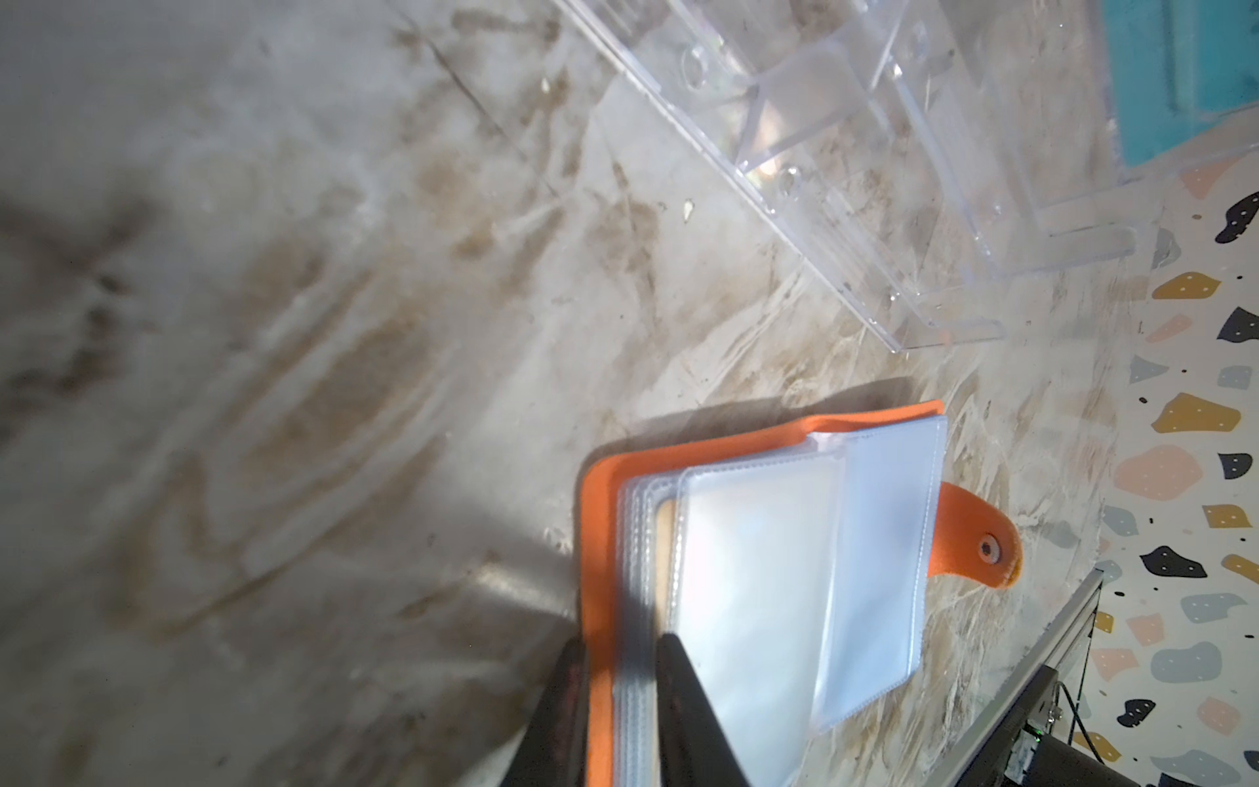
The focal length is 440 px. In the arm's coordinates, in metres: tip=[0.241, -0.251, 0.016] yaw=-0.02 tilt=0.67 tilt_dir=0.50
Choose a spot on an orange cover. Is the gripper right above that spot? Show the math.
Orange cover: pixel (972, 523)
Spot straight below the gripper: (615, 668)
Gap right in the image ≈ 0.146 m
Gap up in the image ≈ 0.003 m
Image right, in the arm's axes = (cos(yaw), sin(yaw)) = (cos(-0.02), sin(-0.02)) = (1.000, -0.020)
Image up, in the arm's axes = (-sin(yaw), cos(yaw)) = (0.020, 1.000)
Move = gap right · image right + gap up · image up = 0.146 · (1.000, -0.020) + 0.003 · (0.020, 1.000) = (0.146, 0.000) m
Target = tip + move = (0.241, -0.251) + (0.146, 0.000) = (0.387, -0.251) m
Length of the move = √(0.146² + 0.000²) = 0.146 m
Lined up (within 0.02 m)? 0.146 ≥ 0.02, so no
